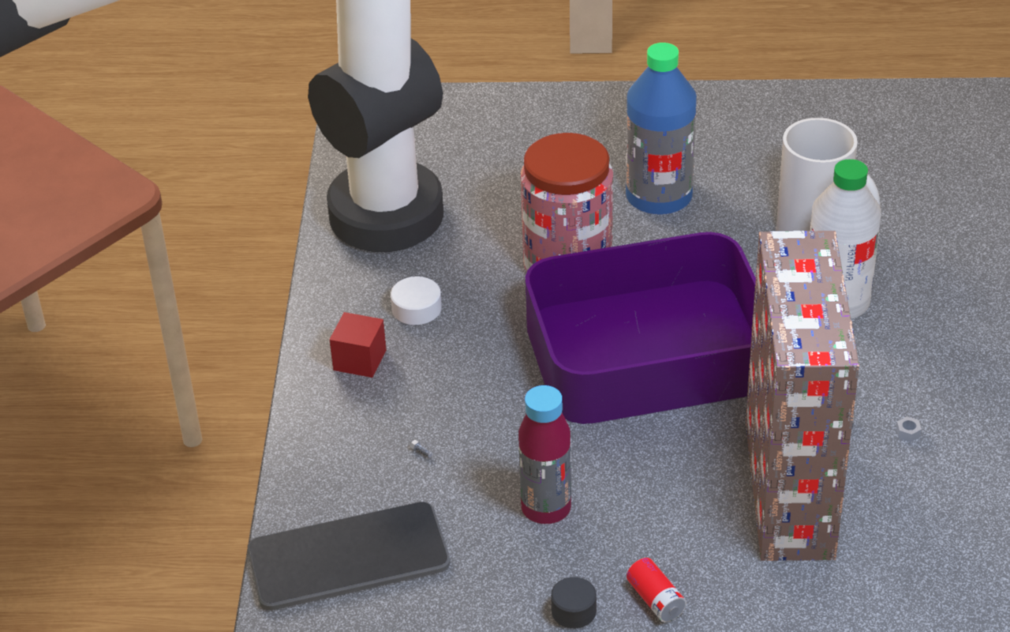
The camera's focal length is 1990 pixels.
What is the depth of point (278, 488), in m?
1.731
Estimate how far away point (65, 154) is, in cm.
270.3
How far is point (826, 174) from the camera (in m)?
1.874
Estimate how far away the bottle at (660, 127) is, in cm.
193.1
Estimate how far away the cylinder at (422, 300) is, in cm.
186.8
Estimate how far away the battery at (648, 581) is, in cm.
159.2
